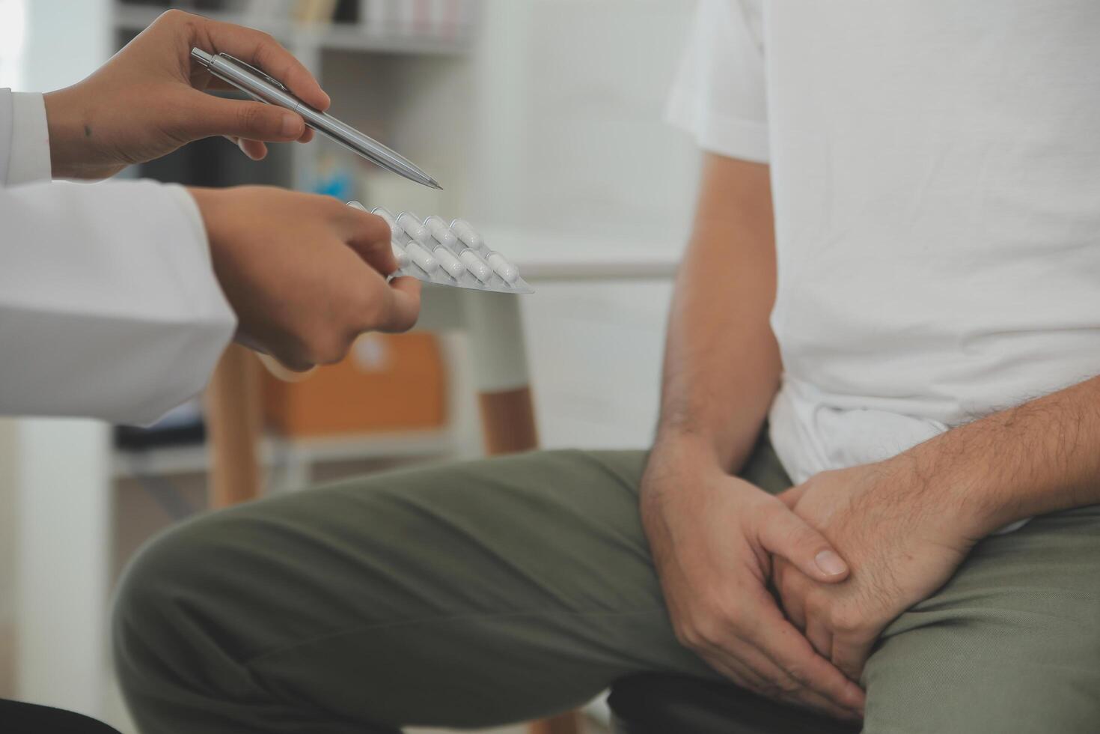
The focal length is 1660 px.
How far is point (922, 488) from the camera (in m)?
0.86
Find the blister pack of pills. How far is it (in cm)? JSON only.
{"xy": [447, 255], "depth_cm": 79.1}
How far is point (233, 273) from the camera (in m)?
0.73
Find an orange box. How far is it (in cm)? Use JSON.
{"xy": [364, 391], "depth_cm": 228.7}
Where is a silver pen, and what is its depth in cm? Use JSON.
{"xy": [308, 114], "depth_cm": 79.6}
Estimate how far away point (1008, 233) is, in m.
0.90
